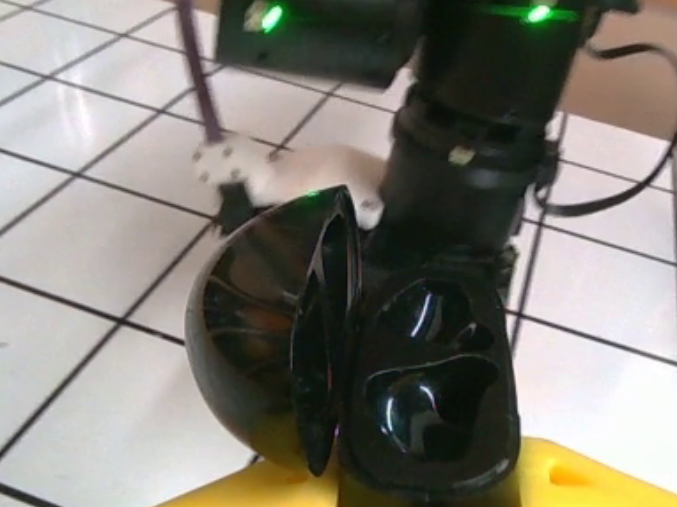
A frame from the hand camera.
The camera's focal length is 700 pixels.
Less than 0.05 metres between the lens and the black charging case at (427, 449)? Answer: No
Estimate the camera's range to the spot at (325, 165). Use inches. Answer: Roughly 11.6 inches
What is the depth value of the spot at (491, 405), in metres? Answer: Roughly 0.079 metres
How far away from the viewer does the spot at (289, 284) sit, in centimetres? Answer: Roughly 7.8 centimetres
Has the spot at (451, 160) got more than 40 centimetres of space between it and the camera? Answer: No
